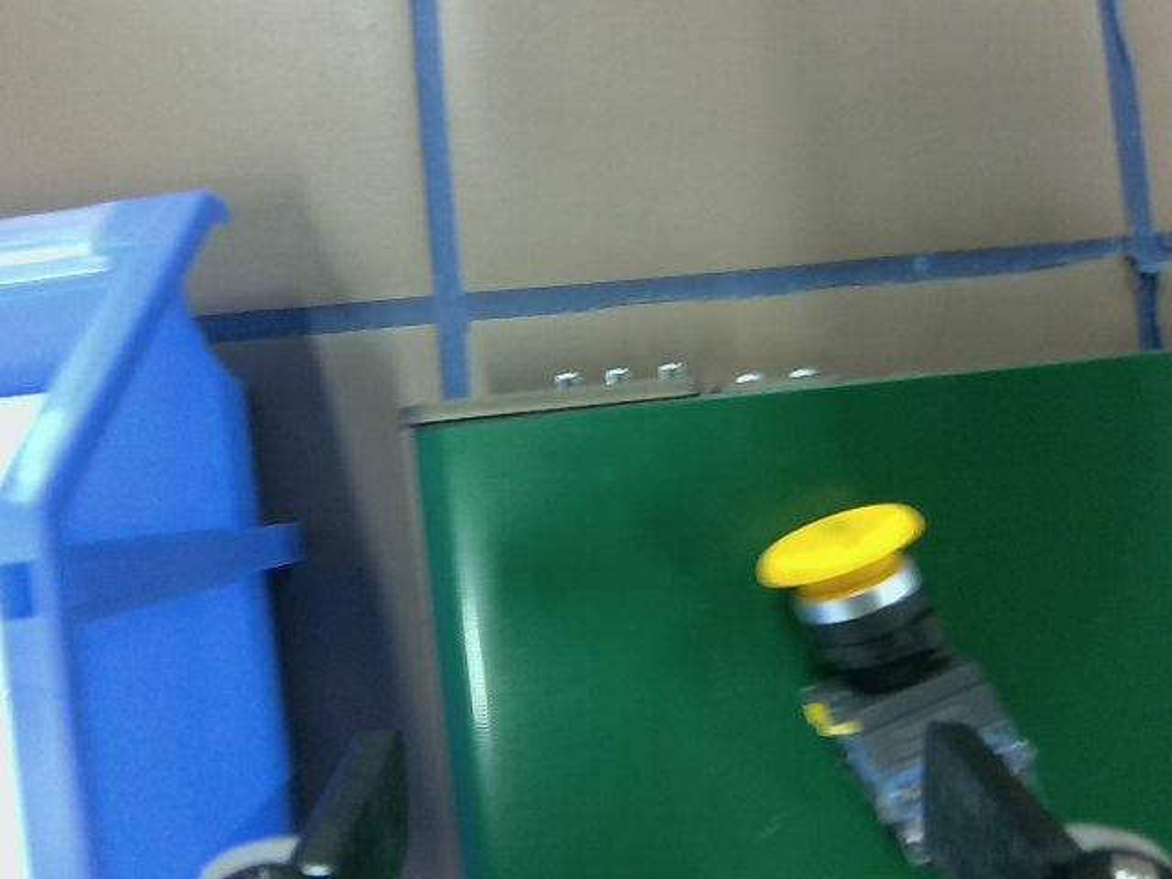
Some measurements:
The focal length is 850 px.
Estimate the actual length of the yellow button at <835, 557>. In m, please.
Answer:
I'd guess 0.044 m.
